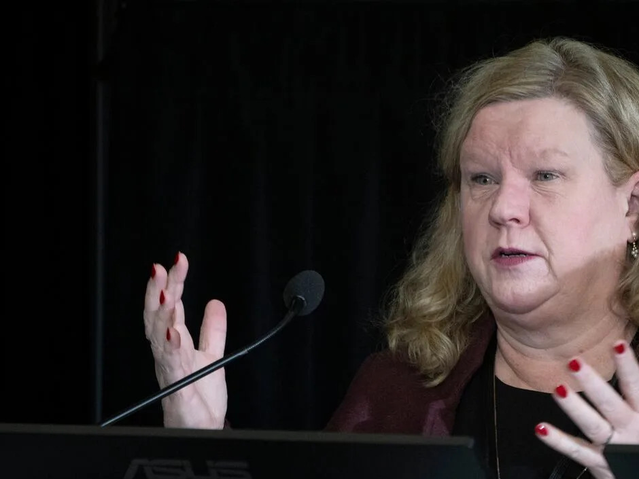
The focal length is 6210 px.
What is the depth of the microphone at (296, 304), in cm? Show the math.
Edge pixels: (109, 425), (313, 270)
Physical size parallel to the image plane ≈ 21.8 cm
Apparent size = √((313 − 109)² + (425 − 270)²) = 256 px
Distance = focal length × physical size / apparent size = 6210 × 21.8 / 256 = 528.8 cm
